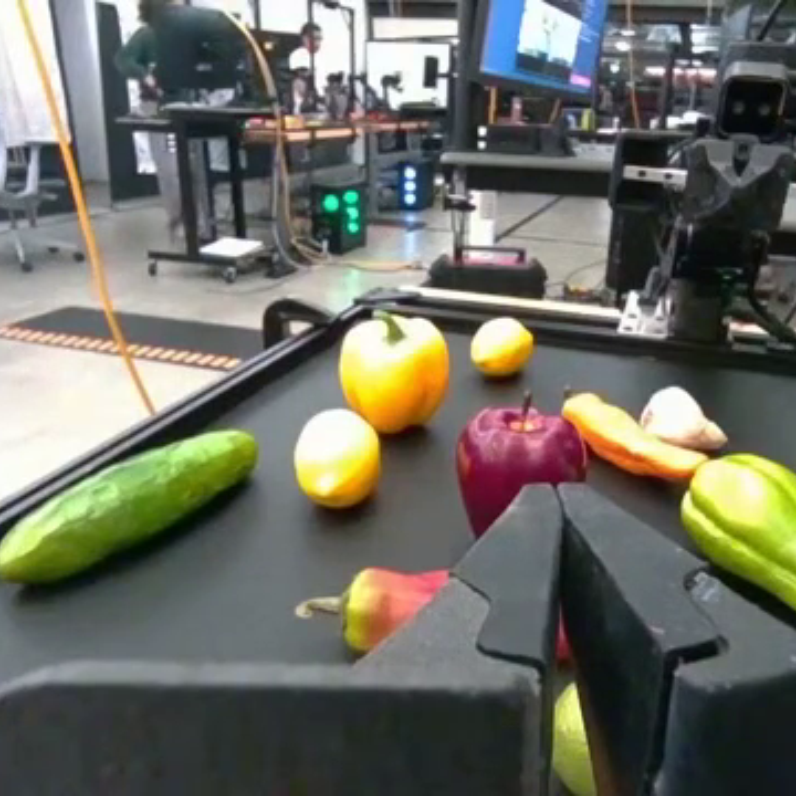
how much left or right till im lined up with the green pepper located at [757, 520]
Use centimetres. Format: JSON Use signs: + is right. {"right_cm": 12.6}
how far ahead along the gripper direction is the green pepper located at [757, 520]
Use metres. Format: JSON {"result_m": 0.228}
